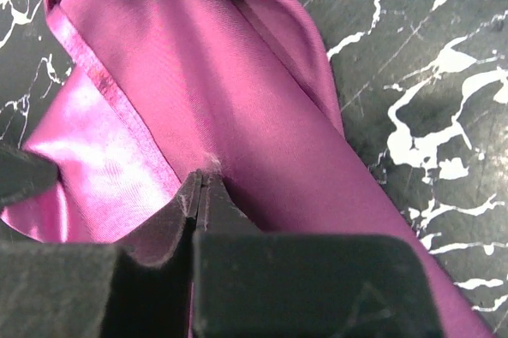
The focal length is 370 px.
Q1. Euclidean distance, fingertips → the purple cloth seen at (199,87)? Use mm. Leave out the unit.
A1. 37

